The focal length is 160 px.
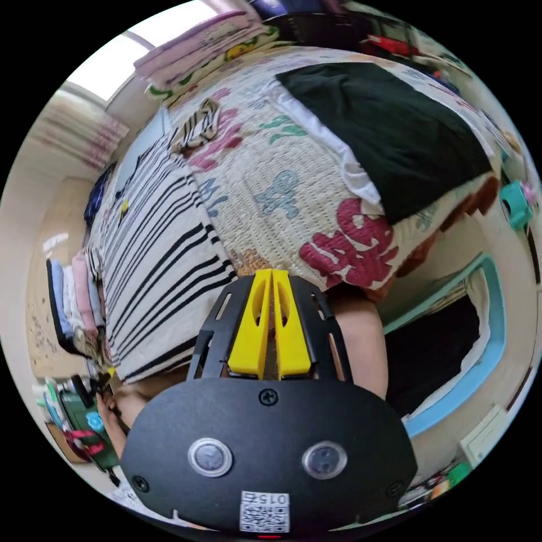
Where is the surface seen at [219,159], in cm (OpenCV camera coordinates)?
(-13.1, -29.3, 32.7)

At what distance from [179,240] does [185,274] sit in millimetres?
80

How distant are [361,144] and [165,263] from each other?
0.449 m

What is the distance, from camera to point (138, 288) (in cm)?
35.0

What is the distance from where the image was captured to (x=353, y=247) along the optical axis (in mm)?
223

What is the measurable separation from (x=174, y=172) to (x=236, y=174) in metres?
0.236

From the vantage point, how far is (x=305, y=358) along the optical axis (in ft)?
0.205

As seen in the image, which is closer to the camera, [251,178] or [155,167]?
[251,178]

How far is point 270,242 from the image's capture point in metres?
0.249

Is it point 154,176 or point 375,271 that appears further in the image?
point 154,176

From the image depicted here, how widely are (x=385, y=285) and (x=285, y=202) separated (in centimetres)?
25.3

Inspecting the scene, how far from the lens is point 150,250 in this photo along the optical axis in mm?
341

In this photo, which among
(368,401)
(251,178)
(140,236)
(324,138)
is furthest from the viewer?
(140,236)

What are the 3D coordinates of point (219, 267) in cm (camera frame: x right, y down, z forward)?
(-9.2, -1.5, 26.8)

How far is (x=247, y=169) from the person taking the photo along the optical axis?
278mm

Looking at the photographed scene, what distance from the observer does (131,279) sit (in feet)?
1.210

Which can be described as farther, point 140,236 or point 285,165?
point 140,236

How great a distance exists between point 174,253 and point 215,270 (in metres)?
0.123

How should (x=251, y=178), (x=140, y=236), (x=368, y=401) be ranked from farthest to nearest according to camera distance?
(x=140, y=236), (x=251, y=178), (x=368, y=401)

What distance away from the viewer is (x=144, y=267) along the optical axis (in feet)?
1.130

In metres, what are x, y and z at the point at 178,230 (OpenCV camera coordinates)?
(-0.208, -0.100, 0.310)

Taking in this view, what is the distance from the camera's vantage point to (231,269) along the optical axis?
0.263m

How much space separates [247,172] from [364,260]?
10.71 inches
